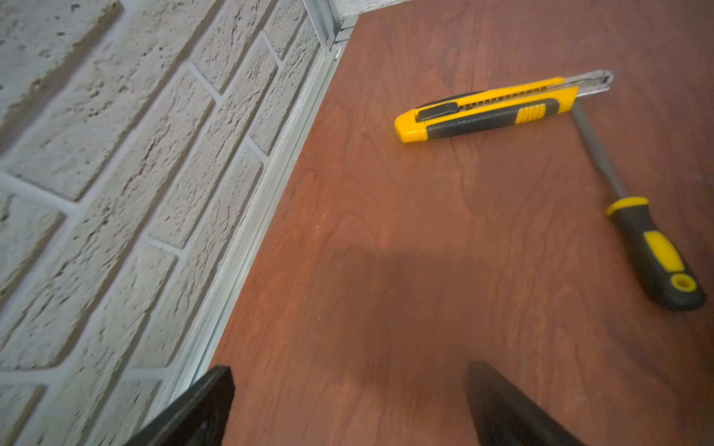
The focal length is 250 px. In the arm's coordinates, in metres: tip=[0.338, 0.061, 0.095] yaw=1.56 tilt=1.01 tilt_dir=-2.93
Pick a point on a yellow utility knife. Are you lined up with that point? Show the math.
Yellow utility knife: at (502, 107)
Spot straight below the gripper: (398, 370)
Error right in the image ~ 0.108 m
Error up in the image ~ 0.179 m
Image right, in the arm's axes = (cos(yaw), sin(yaw)) = (cos(1.56), sin(1.56)) = (0.011, 1.000)
Image up, in the arm's axes = (-sin(yaw), cos(yaw)) = (-1.000, 0.011)
Move = error right * image right + error up * image up = 0.108 * (0.011, 1.000) + 0.179 * (-1.000, 0.011) = (-0.178, 0.110) m
Target = tip + move = (0.338, 0.061) + (-0.178, 0.110) = (0.160, 0.171) m
Distance to move = sqrt((-0.178)**2 + 0.110**2) = 0.209 m
Lined up (within 0.02 m)? 0.209 >= 0.02, so no
